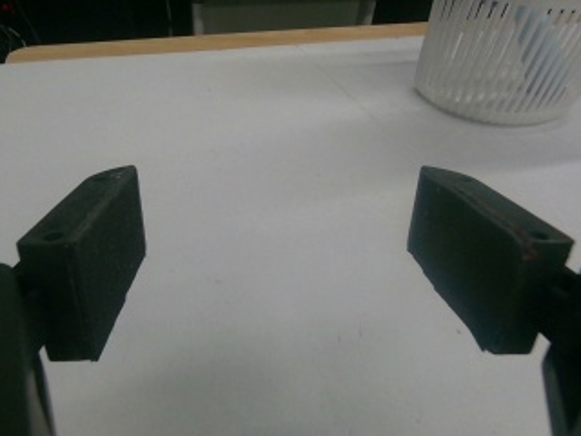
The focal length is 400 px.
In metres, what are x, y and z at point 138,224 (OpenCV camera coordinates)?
(-0.041, 0.002, 0.103)

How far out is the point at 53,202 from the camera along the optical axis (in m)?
0.198

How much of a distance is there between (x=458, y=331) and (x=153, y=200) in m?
0.160

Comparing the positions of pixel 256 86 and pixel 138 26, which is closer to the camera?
pixel 256 86

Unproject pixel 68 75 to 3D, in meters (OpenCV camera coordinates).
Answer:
(-0.182, -0.117, 0.307)

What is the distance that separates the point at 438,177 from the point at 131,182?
80mm

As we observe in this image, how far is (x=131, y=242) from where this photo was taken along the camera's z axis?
0.321 ft

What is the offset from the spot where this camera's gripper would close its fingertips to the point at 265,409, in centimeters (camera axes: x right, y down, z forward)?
(-0.4, 7.1, 2.9)

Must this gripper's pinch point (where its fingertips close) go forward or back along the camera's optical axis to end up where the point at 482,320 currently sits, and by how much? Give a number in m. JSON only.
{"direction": "back", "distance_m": 0.019}

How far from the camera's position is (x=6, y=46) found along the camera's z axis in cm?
129.7

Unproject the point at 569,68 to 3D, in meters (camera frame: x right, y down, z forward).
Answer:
(0.189, -0.102, 0.283)

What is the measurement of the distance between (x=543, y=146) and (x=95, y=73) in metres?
0.349

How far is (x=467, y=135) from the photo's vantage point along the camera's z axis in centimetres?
29.6

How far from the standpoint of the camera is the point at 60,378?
5.22 inches

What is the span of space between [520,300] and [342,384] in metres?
0.085

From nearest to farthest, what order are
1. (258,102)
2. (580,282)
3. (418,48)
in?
(580,282) < (258,102) < (418,48)

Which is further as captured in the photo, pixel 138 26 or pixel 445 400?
pixel 138 26

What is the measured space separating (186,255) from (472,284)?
128mm

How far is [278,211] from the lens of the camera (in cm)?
21.3

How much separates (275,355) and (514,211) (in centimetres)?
9.9

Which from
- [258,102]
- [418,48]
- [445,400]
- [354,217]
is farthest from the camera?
[418,48]

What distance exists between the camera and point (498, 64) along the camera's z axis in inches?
10.93

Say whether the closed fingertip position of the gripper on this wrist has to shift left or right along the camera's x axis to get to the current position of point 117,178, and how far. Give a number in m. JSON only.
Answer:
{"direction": "left", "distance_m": 0.039}

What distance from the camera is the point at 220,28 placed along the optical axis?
1554 mm

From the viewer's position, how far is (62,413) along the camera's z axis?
12.5 centimetres

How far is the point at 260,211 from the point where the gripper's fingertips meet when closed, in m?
0.104

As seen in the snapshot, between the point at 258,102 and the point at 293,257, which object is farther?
the point at 258,102
